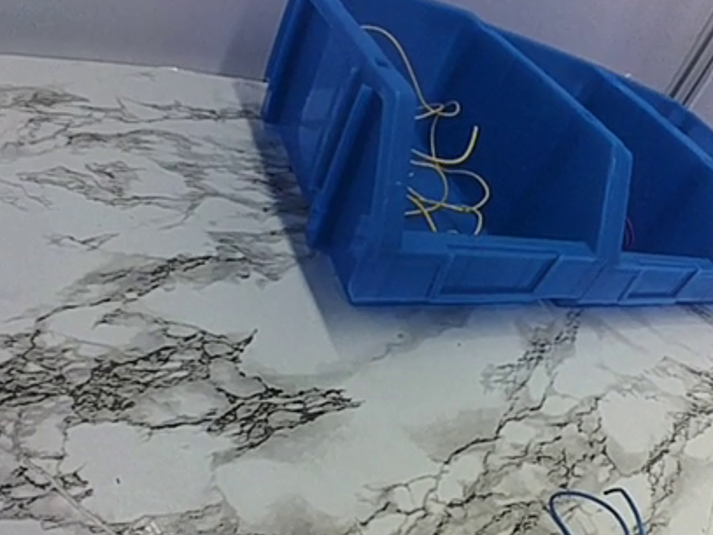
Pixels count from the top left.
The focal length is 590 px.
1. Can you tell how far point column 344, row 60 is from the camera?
29.7cm
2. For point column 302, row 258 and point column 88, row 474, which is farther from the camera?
point column 302, row 258
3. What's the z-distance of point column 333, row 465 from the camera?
22.9cm
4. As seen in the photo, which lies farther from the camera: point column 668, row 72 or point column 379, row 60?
point column 668, row 72
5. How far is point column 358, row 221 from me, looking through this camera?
27.8cm
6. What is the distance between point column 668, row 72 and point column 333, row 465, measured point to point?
71.2cm
